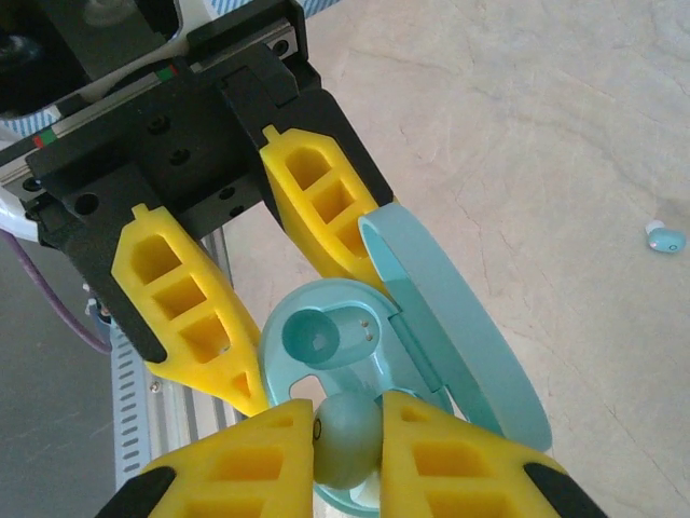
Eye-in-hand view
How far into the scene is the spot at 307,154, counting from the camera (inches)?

About 4.5 inches.

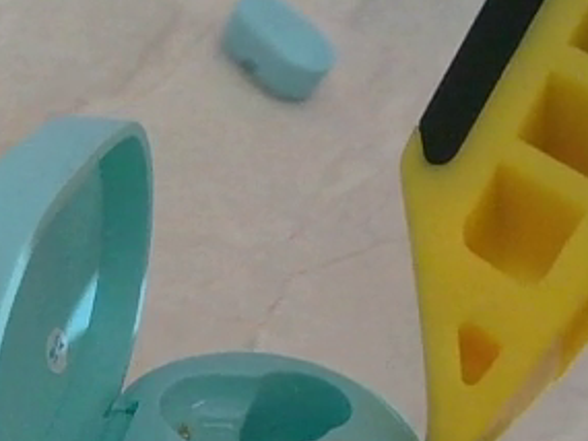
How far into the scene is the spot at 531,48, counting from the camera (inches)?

About 3.6 inches.

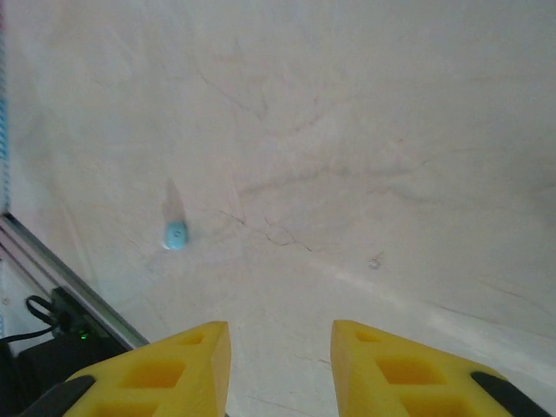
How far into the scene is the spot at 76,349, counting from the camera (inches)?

About 13.2 inches.

